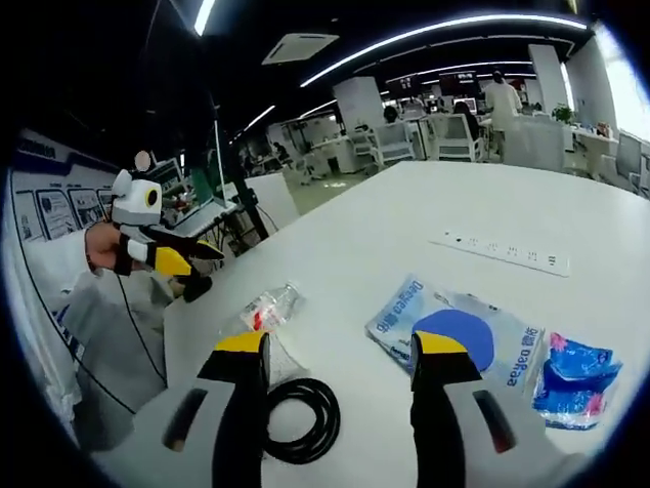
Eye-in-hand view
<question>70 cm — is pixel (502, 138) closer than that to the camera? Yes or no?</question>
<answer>no</answer>
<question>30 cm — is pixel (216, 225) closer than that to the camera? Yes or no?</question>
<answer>no</answer>
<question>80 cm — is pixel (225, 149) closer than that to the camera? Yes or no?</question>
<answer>yes</answer>
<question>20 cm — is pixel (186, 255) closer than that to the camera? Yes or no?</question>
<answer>no</answer>
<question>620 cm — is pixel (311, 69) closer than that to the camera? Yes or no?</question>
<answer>yes</answer>
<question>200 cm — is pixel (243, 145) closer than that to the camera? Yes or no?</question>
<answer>no</answer>
